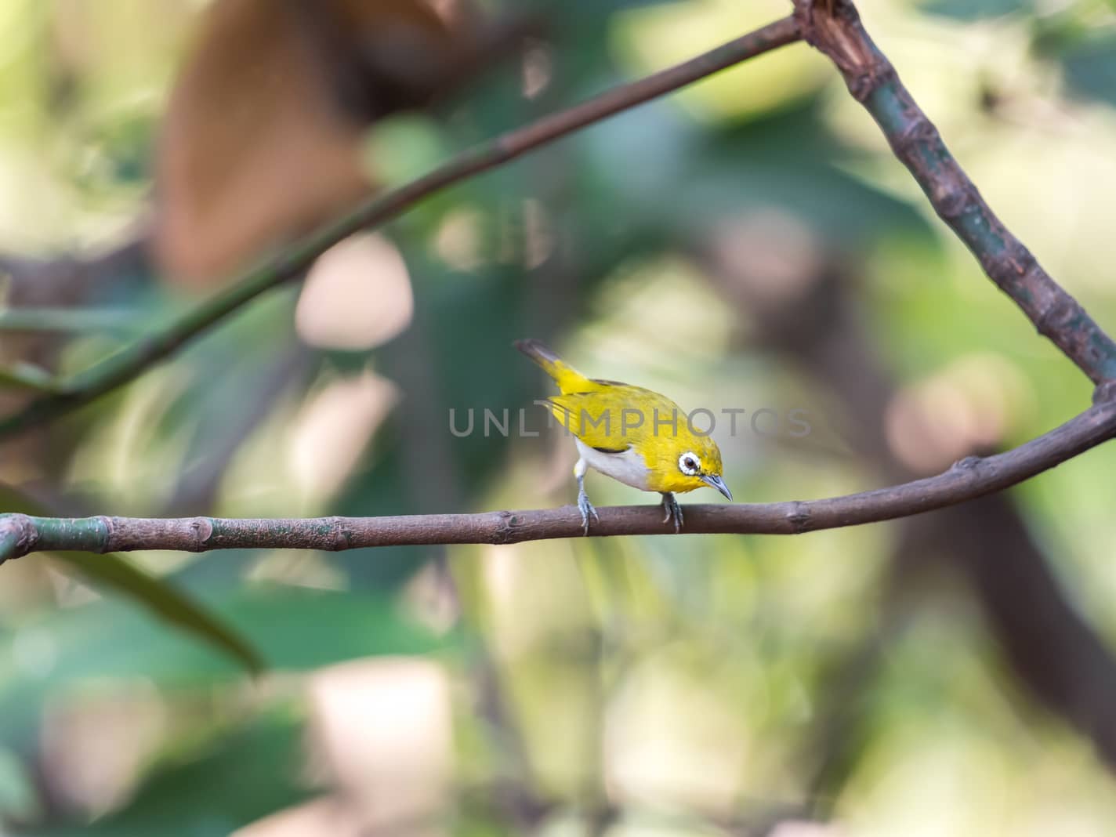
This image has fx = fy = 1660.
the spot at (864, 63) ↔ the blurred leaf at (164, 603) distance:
34.8 cm
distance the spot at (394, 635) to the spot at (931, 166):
44.9 cm
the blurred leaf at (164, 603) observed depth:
67.1 cm
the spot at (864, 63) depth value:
62.0 cm
